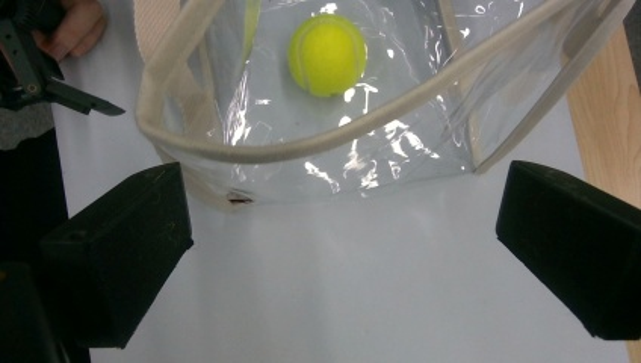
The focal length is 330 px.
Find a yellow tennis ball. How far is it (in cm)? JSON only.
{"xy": [328, 49], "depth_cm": 27.1}
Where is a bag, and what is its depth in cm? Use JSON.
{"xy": [446, 109], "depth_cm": 32.5}
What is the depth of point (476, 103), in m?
0.33
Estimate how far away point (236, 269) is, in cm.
30.4
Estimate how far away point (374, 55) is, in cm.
32.8
